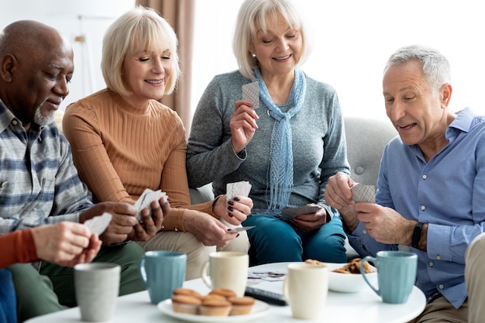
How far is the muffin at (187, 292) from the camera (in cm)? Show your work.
Edge pixels: (173, 291), (202, 296)
Physical size ≈ 5.6 cm
Size in the image = √((202 − 173)² + (296 − 291)²) = 29 px
Focal length ≈ 1150 px
Distance from the camera = focal length × physical size ÷ size in the image = 1150 × 5.6 ÷ 29 = 222.1 cm
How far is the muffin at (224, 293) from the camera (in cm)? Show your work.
Edge pixels: (211, 290), (236, 296)
Physical size ≈ 4.9 cm
Size in the image = √((236 − 211)² + (296 − 290)²) = 26 px
Distance from the camera = focal length × physical size ÷ size in the image = 1150 × 4.9 ÷ 26 = 216.7 cm
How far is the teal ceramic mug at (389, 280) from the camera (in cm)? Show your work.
Edge pixels: (360, 272), (416, 272)
Physical size ≈ 11.6 cm
Size in the image = 416 − 360 = 56 px
Distance from the camera = focal length × physical size ÷ size in the image = 1150 × 11.6 ÷ 56 = 238.2 cm
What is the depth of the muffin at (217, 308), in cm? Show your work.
Edge pixels: (199, 306), (231, 308)
Physical size ≈ 6.0 cm
Size in the image = √((231 − 199)² + (308 − 306)²) = 32 px
Distance from the camera = focal length × physical size ÷ size in the image = 1150 × 6.0 ÷ 32 = 215.6 cm
